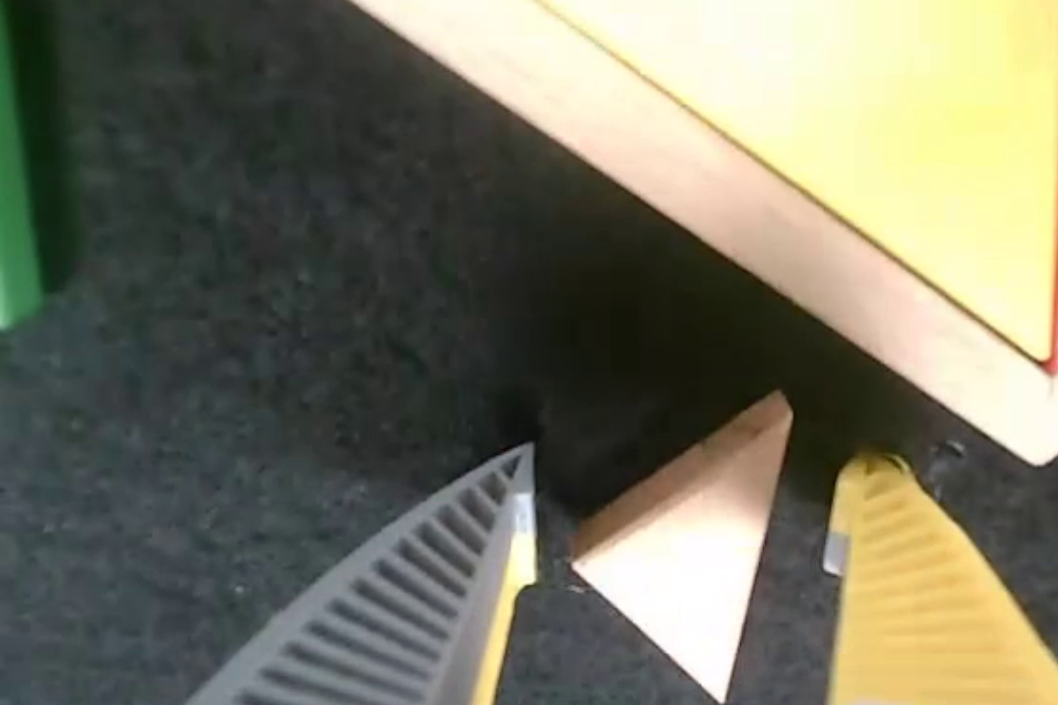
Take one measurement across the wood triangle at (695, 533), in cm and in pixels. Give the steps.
True span ≈ 2.3 cm
Edge pixels: (600, 510), (761, 549)
Span in the image = √((761 − 600)² + (549 − 510)²) = 166 px
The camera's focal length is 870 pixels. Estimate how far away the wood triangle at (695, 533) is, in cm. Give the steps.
Depth = focal length × true span ÷ span in the image = 870 × 2.3 ÷ 166 = 12.1 cm
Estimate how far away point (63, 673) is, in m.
0.130
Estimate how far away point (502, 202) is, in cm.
10.0
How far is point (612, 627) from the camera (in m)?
0.125
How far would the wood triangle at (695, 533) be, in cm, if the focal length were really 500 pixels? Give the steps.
Depth = focal length × true span ÷ span in the image = 500 × 2.3 ÷ 166 = 6.9 cm
